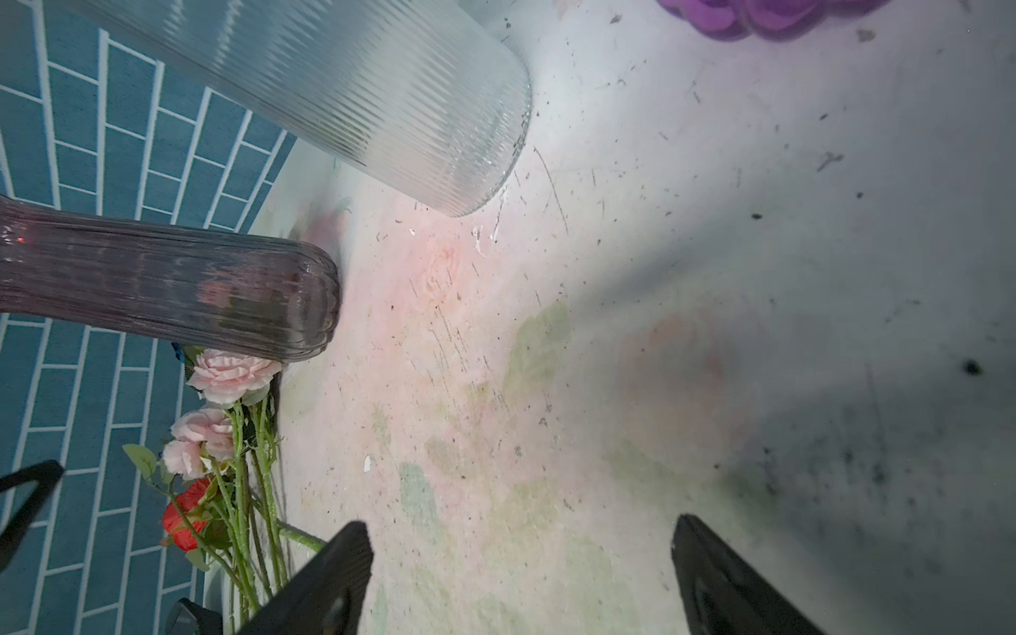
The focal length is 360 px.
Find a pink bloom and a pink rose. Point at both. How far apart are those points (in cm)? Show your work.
Pink bloom: at (202, 426), depth ≈ 38.5 cm
Pink rose: at (227, 375), depth ≈ 35.4 cm
Offset in the image plane ≈ 7.6 cm
Depth offset = 38.5 - 35.4 = 3.1 cm
Straight-line distance = √(offset in the image plane² + depth offset²) = √(7.6² + 3.1²) = 8.2 cm
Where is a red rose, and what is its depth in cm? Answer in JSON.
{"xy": [188, 499], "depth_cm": 45.1}
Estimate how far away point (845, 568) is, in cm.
9.0
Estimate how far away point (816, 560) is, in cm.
9.4
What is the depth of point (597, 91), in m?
0.16
